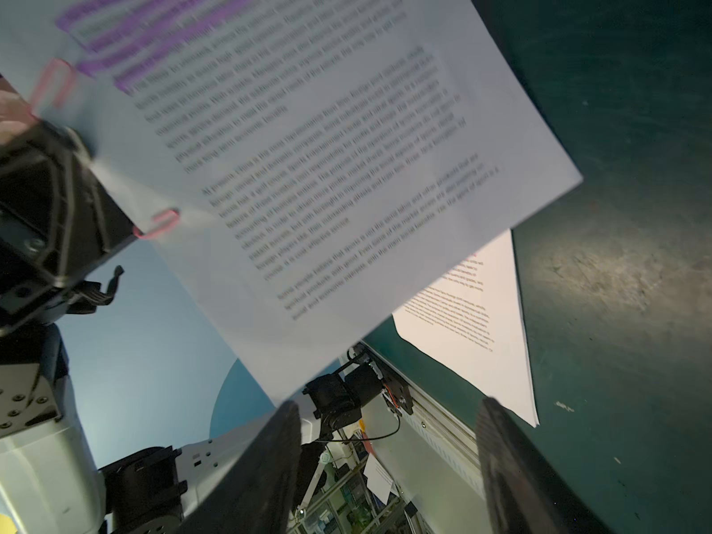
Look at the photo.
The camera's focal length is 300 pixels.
<question>Depth reading at the point at 675,405? Round it.</question>
<answer>About 16 centimeters from the camera.</answer>
<question>Depth reading at the point at 495,143? Round it.</question>
<answer>About 17 centimeters from the camera.</answer>
<question>Depth reading at the point at 38,348? Round it.</question>
<answer>About 26 centimeters from the camera.</answer>
<question>Depth reading at the point at 164,214? Round it.</question>
<answer>About 16 centimeters from the camera.</answer>
<question>Depth reading at the point at 491,133? Round it.</question>
<answer>About 17 centimeters from the camera.</answer>
<question>Depth reading at the point at 100,397? Round it.</question>
<answer>About 69 centimeters from the camera.</answer>
